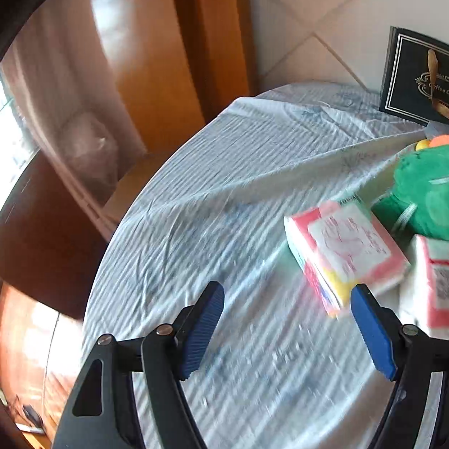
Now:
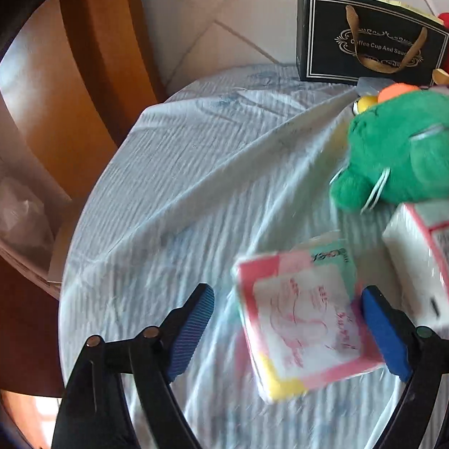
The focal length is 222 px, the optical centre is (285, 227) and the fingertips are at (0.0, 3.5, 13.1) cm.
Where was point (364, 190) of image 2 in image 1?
[395, 216]
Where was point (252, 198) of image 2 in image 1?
[307, 197]
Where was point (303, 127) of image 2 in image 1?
[367, 153]
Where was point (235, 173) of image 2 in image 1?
[301, 174]
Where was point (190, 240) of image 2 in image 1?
[249, 213]
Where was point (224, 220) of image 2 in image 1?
[280, 207]
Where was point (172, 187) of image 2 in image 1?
[247, 169]
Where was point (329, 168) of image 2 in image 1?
[378, 192]
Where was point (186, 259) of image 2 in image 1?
[241, 226]
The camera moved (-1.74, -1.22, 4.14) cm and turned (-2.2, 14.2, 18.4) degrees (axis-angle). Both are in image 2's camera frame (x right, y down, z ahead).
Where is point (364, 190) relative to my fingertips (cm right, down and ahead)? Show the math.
Same point in image 1: (395, 216)
Lens distortion: too large to triangulate
Estimated depth ≈ 16.6 cm
Right of the camera ≈ 6.3 cm
Down from the camera ≈ -2.9 cm
From the fingertips = (right, down, depth) - fingertips = (6.3, -2.9, 16.6) - (0.0, 3.5, 13.1) = (6.3, -6.4, 3.5) cm
Between the fingers? no
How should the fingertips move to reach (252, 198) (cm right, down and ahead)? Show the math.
Same point in image 1: (307, 197)
Lens distortion: too large to triangulate
Estimated depth ≈ 19.3 cm
Right of the camera = (x - centre x) · depth / focal length = (252 - 285) · 19.3 / 222 = -2.9 cm
Down from the camera = (y - centre y) · depth / focal length = (198 - 227) · 19.3 / 222 = -2.5 cm
From the fingertips = (right, down, depth) - fingertips = (-2.9, -2.5, 19.3) - (0.0, 3.5, 13.1) = (-2.9, -6.0, 6.2) cm
Between the fingers? no
